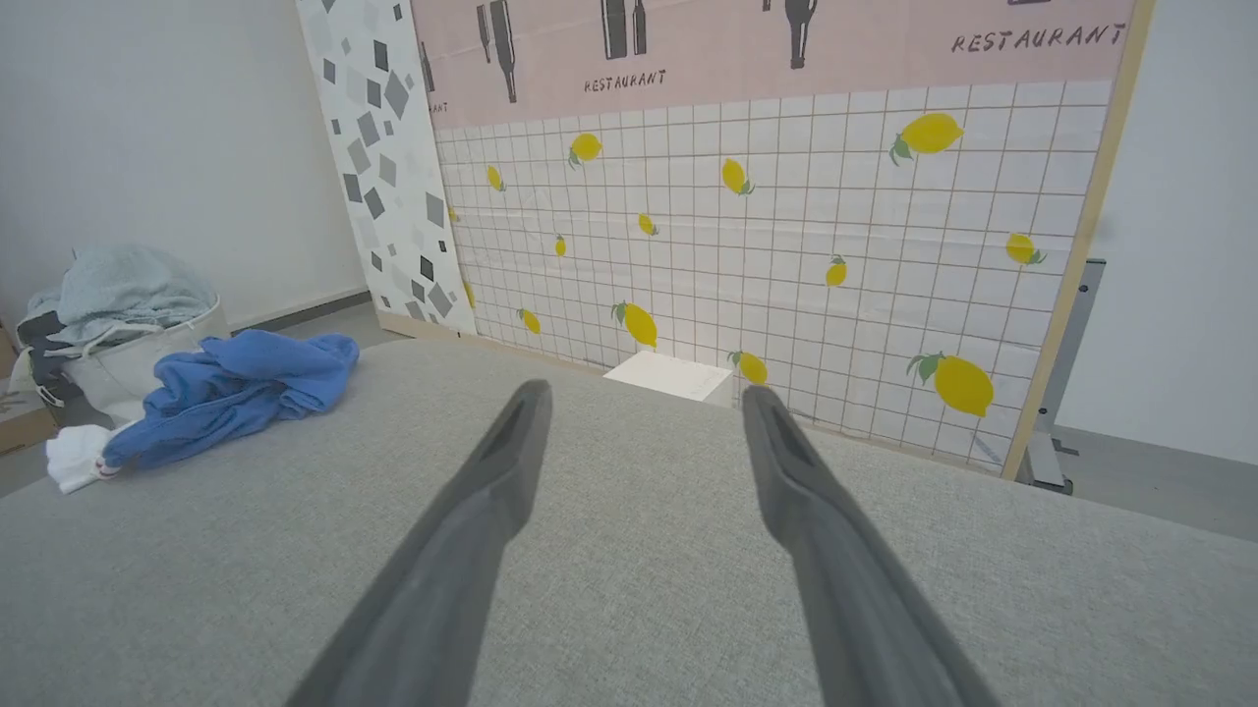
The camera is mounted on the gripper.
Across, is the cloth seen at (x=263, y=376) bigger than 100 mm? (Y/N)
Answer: N
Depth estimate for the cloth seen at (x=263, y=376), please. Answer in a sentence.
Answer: The depth is 405 mm.
